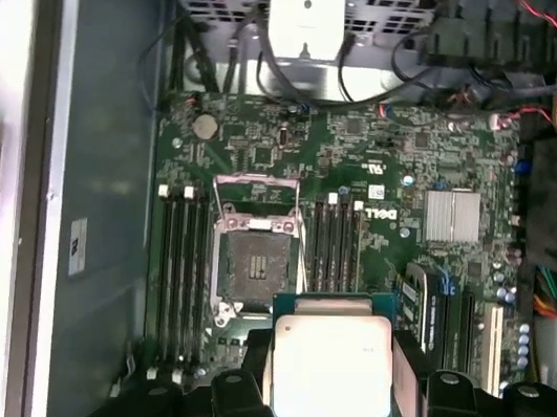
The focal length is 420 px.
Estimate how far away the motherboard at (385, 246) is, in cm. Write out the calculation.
Real span ≈ 30.5 cm
Endpoints: (151, 232), (516, 254)
Span in pixels = √((516 - 151)² + (254 - 232)²) = 366 px
Depth = focal length · real span / span in pixels = 420 · 30.5 / 366 = 35.0 cm
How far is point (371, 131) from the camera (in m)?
0.35
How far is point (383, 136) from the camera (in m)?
0.35
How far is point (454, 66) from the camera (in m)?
0.30
